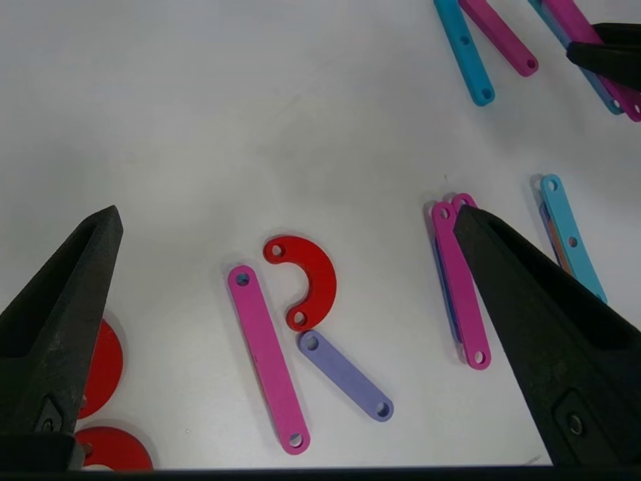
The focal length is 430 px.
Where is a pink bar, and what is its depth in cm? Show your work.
Pixel: (249, 299)
Edge pixels: (237, 267), (299, 453)
Size in the image = √((299 - 237)² + (453 - 267)²) = 196 px
Actual size ≈ 13.2 cm
Depth = focal length · actual size / size in the image = 430 · 13.2 / 196 = 29.0 cm
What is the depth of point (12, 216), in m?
0.281
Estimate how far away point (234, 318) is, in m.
0.300
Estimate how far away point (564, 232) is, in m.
0.358
